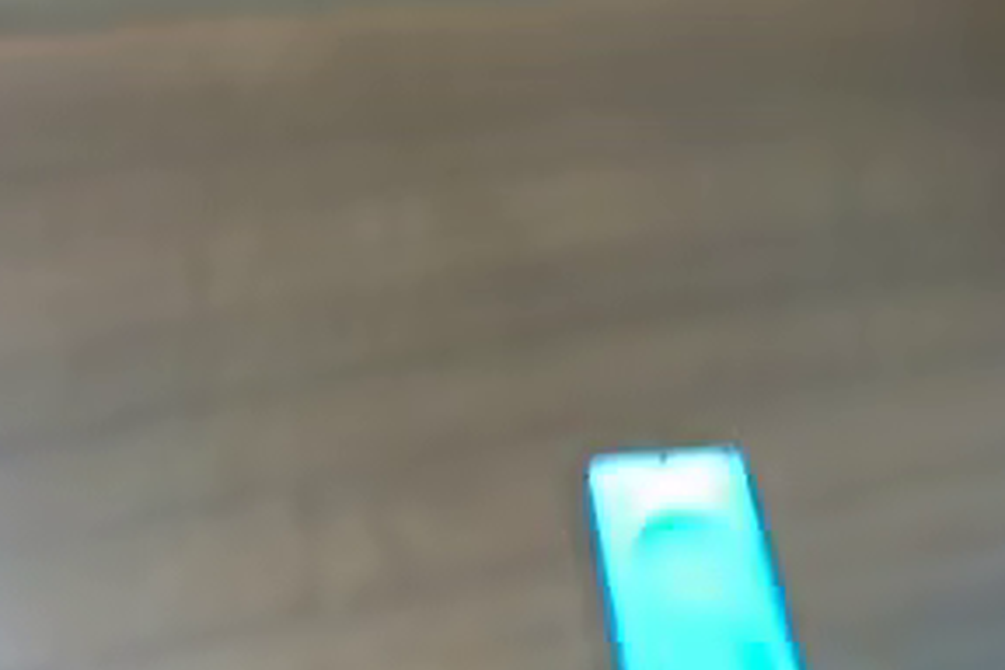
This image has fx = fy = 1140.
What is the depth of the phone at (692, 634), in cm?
45.6
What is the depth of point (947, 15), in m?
0.671
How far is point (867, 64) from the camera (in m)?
0.637
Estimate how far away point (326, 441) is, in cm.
46.0
